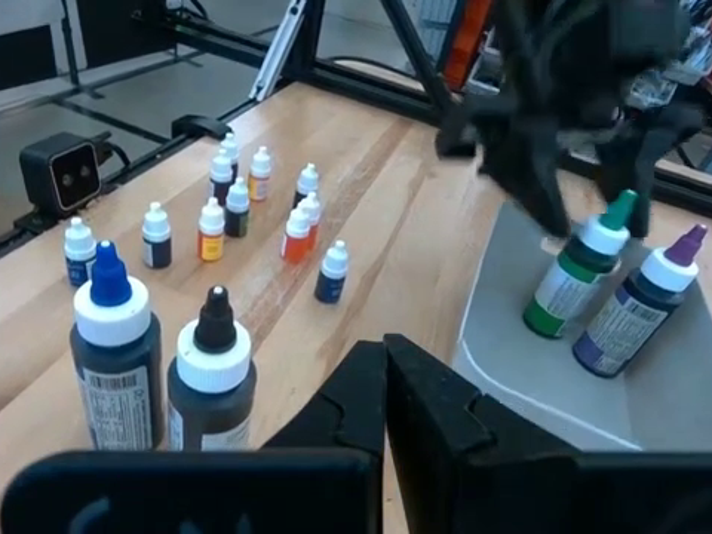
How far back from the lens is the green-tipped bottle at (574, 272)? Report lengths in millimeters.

323 millimeters

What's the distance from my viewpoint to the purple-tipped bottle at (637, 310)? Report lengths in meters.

0.303 meters

